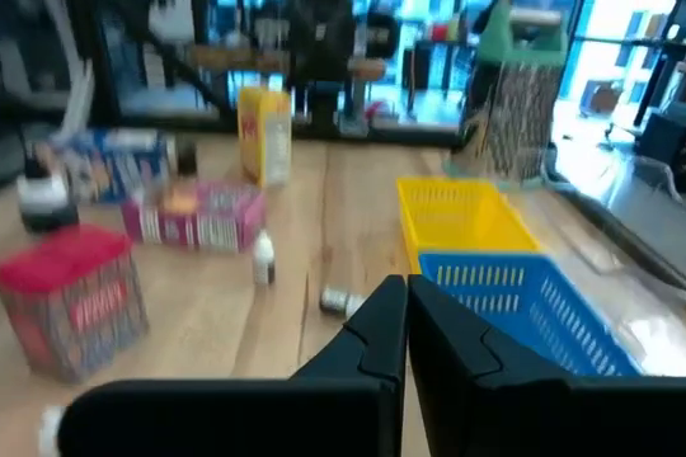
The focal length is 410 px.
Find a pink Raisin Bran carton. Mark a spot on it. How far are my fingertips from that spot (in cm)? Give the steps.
Where the fingertips would meet: at (413, 299), depth ≈ 10.9 cm
Pink Raisin Bran carton: at (67, 286), depth ≈ 23.5 cm
Ahead = object depth − fingertip depth = 23.5 − 10.9 = 12.6 cm
Right of the fingertips ≈ -18.7 cm
Down from the fingertips ≈ 1.4 cm
Distance = √(ahead² + right² + down²) = √(12.6² + (-18.7)² + 1.4²) = 22.6 cm
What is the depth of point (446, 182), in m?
0.471
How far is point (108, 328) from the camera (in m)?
0.270
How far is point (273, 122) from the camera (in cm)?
50.8
